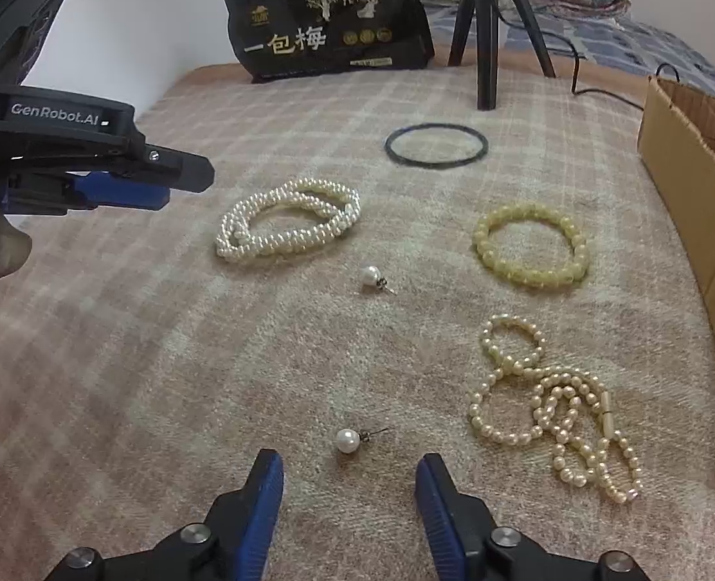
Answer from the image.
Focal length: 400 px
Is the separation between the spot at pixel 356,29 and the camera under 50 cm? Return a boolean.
true
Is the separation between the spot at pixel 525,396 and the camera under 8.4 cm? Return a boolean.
false
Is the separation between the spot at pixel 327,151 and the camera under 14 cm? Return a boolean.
false
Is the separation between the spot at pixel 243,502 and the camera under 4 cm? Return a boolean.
false
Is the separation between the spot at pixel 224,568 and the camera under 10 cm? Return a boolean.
true
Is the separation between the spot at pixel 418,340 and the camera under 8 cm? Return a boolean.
false
